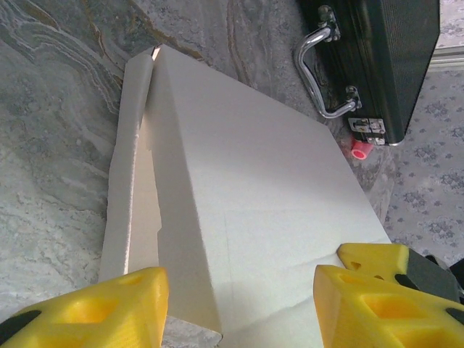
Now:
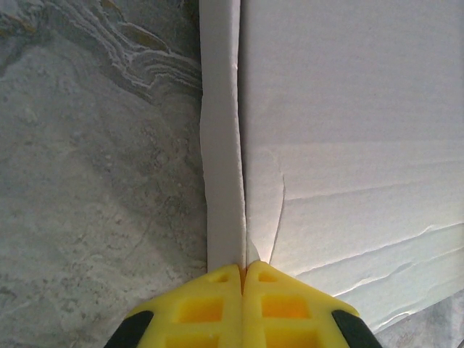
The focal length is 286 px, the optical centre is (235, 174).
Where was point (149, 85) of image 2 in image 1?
[33, 49]
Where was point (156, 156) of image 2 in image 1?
[28, 103]
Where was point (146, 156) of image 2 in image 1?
[18, 101]
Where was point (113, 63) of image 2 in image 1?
[2, 23]
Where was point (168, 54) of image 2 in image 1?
[57, 30]
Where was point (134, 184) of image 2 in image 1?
[1, 118]
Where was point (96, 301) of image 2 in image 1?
out of view
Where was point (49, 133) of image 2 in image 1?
out of view
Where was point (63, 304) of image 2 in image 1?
out of view
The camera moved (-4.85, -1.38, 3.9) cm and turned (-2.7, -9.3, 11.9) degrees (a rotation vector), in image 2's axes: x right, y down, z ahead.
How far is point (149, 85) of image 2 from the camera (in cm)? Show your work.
In image 1: (33, 49)
Lens distortion: small
Without the rotation = (33, 49) rotated by (2.7, 9.3, -11.9) degrees = (73, 83)
Shift in x = 73 - 149 = -76 px
Pixels from centre = 73 - 235 = -162 px
Depth = (focal length * move right - pixels from centre * move ahead) / shift = (286 * (-4.85) - (-162) * 3.9) / (-76) = (-1387.1 - (-631.8)) / (-76) = -755.3 / (-76) = 9.9 cm
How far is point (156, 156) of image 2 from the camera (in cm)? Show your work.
In image 1: (28, 103)
Lens distortion: small
Without the rotation = (28, 103) rotated by (2.7, 9.3, -11.9) degrees = (80, 132)
Shift in x = 80 - 156 = -76 px
Pixels from centre = 80 - 235 = -155 px
Depth = (focal length * move right - pixels from centre * move ahead) / shift = (286 * (-4.85) - (-155) * 3.9) / (-76) = (-1387.1 - (-604.5)) / (-76) = -782.6 / (-76) = 10.3 cm
